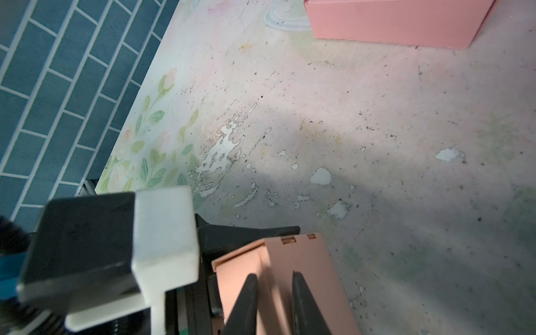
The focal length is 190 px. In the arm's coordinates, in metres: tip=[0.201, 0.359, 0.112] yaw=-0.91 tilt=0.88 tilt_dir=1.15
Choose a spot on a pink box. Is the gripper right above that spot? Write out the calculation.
Pink box: pixel (414, 22)
Going straight down, the gripper lands at: (270, 283)
Error right in the image ≈ 0.099 m
Error up in the image ≈ 0.184 m
Image right, in the arm's axes = (cos(yaw), sin(yaw)) = (cos(-0.91), sin(-0.91)) = (0.614, -0.790)
Image up, in the arm's axes = (-sin(yaw), cos(yaw)) = (0.790, 0.614)
Move = error right × image right + error up × image up = 0.099 × (0.614, -0.790) + 0.184 × (0.790, 0.614) = (0.206, 0.035) m
Goal = tip + move = (0.201, 0.359) + (0.206, 0.035) = (0.407, 0.394) m
Length of the move = √(0.206² + 0.035²) = 0.209 m
Lined up (within 0.02 m)? 0.209 ≥ 0.02, so no
